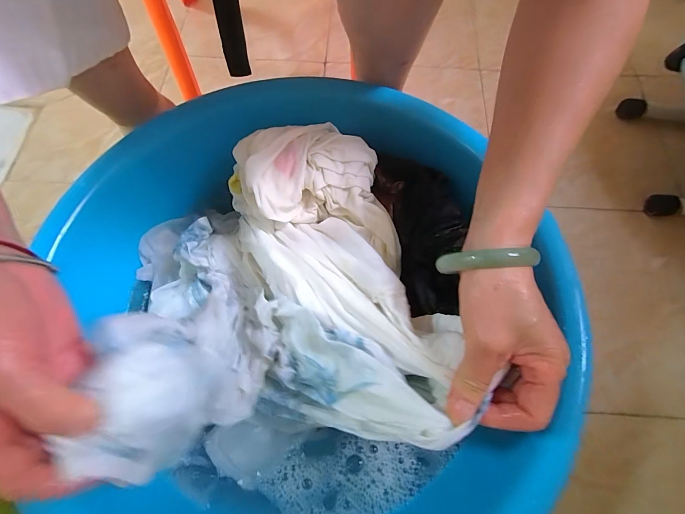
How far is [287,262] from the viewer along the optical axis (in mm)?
305

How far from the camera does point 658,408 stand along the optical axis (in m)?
0.427

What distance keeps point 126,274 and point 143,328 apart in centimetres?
20.6

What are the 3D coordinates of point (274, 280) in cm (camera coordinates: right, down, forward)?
(-6.6, 2.3, 31.8)

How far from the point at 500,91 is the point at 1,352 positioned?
351mm

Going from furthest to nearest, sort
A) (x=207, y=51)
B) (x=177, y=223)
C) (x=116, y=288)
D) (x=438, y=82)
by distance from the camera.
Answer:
(x=207, y=51)
(x=438, y=82)
(x=177, y=223)
(x=116, y=288)

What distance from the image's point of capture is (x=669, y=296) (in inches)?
18.35

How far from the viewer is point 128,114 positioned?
15.43 inches

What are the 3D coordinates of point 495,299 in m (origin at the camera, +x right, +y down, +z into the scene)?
(0.095, 0.026, 0.202)

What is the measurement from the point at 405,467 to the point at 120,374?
26.4 centimetres

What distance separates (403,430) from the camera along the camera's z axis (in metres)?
0.225

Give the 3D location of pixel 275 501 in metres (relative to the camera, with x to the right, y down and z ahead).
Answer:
(-0.062, 0.228, 0.304)

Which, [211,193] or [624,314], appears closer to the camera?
[211,193]

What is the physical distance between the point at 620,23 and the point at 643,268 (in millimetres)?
435

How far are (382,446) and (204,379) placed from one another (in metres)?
0.195

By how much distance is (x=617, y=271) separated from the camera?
507mm

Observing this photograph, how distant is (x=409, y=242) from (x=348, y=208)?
0.075m

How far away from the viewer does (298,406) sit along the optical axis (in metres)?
0.273

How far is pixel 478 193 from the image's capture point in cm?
24.5

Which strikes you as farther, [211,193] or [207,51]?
[207,51]

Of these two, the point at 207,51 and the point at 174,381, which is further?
the point at 207,51

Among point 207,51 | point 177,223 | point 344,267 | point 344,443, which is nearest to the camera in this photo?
point 344,267

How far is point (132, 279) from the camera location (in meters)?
0.384
